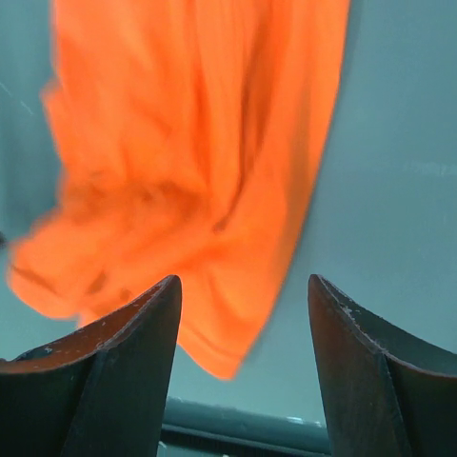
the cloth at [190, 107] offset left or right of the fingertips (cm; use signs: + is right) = -3
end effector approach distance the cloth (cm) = 12
